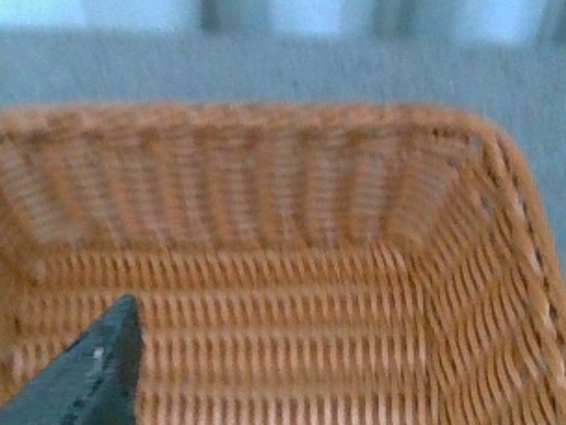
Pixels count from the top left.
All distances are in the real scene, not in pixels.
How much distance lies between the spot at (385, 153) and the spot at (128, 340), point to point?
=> Approx. 23.9 centimeters.
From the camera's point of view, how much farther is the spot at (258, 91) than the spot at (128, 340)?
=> Approx. 33.6 centimeters.
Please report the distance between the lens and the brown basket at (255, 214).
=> Approx. 33.2 centimeters.
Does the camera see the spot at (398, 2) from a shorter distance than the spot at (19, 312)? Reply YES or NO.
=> NO.
